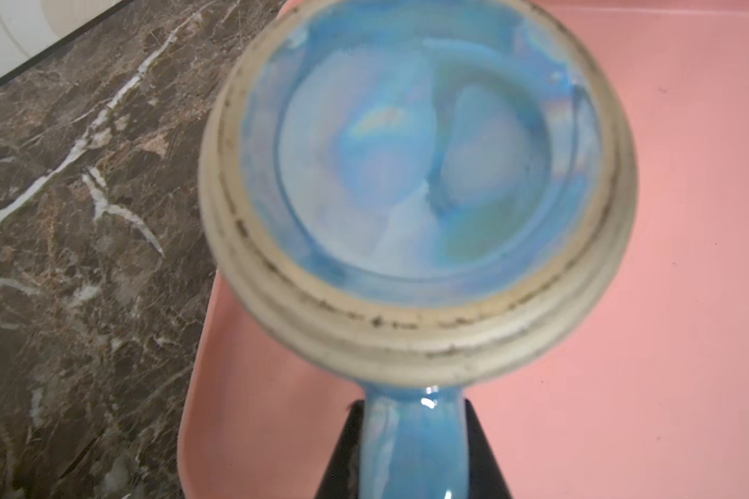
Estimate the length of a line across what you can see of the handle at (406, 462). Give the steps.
True size ~ 1.8 cm
Edge pixels: (360, 461), (467, 464)
Size in the image = sqrt((467 - 360)**2 + (464 - 461)**2) = 107 px
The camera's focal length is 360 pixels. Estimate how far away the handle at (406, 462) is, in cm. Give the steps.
Depth = focal length * true size / size in the image = 360 * 1.8 / 107 = 6.1 cm
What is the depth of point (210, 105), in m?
0.212
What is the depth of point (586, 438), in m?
0.148
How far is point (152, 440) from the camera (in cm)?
15.3
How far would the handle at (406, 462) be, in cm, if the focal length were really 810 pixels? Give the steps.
Depth = focal length * true size / size in the image = 810 * 1.8 / 107 = 13.6 cm
